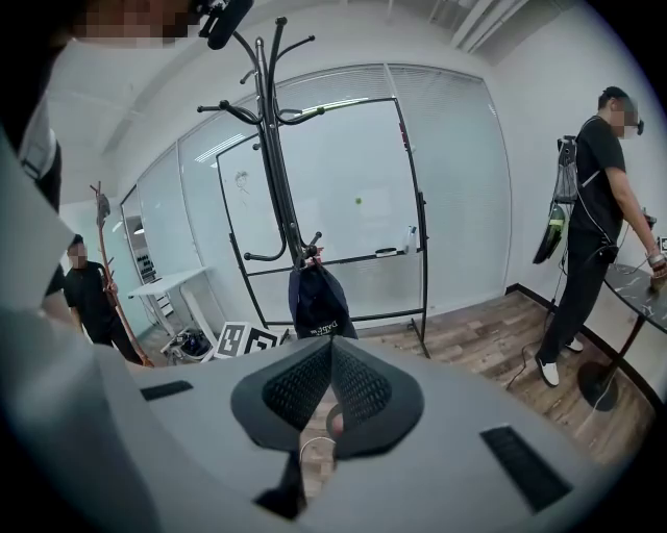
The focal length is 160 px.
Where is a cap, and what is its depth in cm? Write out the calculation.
Location: (317, 301)
Opposite edges: (290, 312), (345, 298)
Apparent size = sqrt((345 - 290)^2 + (312 - 298)^2) = 57 px
Real size: about 12.3 cm
Depth = focal length * real size / apparent size = 160 * 12.3 / 57 = 34.5 cm
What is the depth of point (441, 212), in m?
1.107
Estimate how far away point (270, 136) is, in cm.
28.8
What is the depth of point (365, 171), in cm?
75.0
